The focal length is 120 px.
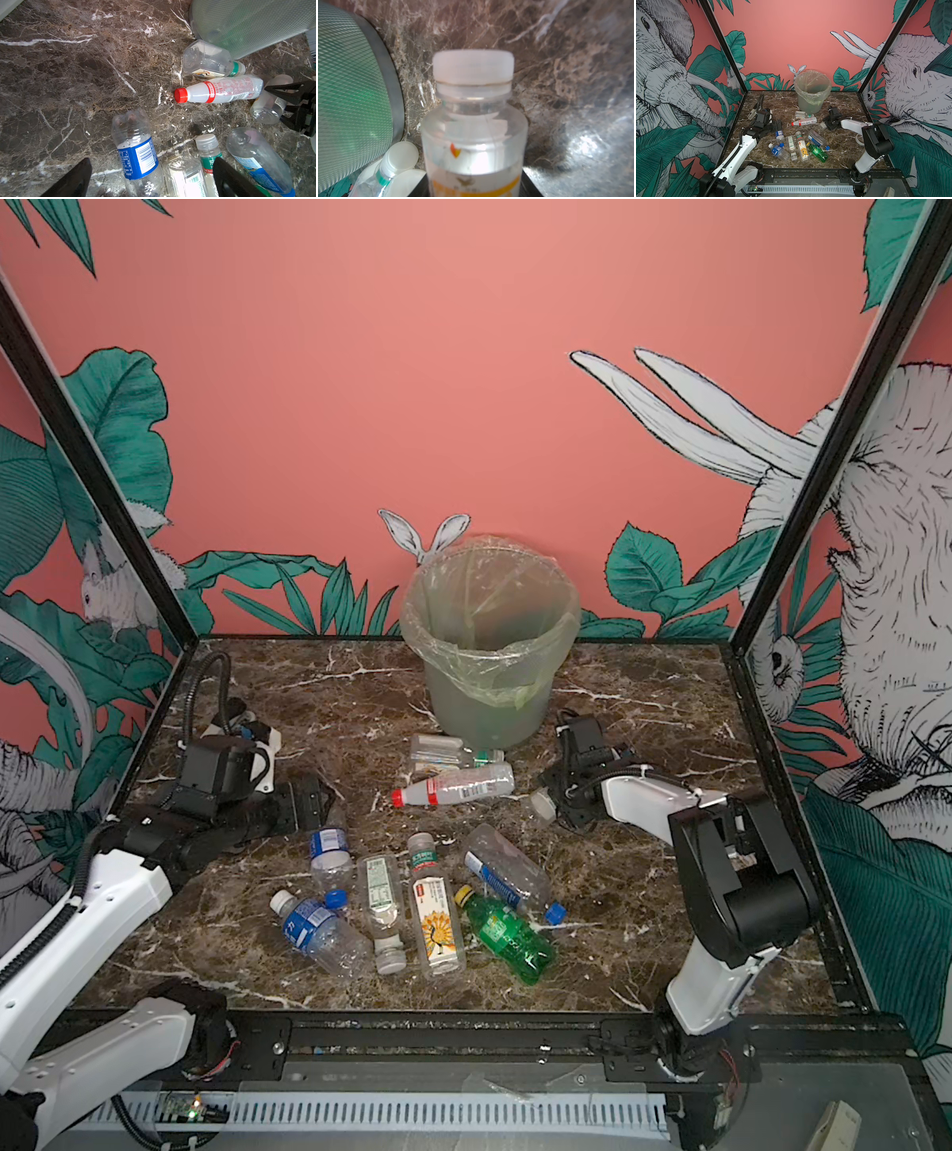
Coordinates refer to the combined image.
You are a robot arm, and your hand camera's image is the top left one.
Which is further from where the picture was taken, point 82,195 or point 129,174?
point 129,174

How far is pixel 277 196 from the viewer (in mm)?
347

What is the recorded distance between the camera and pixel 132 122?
179 millimetres

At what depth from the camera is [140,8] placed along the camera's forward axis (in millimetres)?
284

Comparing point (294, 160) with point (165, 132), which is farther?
point (294, 160)

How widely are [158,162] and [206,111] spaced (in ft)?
0.565

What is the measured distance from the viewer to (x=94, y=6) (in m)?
0.244

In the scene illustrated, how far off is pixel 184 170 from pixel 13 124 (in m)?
0.271

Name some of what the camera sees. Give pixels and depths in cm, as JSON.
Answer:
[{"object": "blue-labelled bottle", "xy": [136, 155], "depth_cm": 17.7}]

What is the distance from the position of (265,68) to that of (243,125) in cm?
21.3

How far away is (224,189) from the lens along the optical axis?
8.8cm

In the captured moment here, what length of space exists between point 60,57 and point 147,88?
16.7cm

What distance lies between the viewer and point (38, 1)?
0.208m

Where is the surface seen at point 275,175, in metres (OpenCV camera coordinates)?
(0.231, 0.142, 0.265)

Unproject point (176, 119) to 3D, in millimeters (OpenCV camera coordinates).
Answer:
(40, 43, 275)

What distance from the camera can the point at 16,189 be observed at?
16.7 cm

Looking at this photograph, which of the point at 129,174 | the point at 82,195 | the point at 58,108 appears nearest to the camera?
the point at 82,195

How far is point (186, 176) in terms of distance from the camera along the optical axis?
7.89 inches
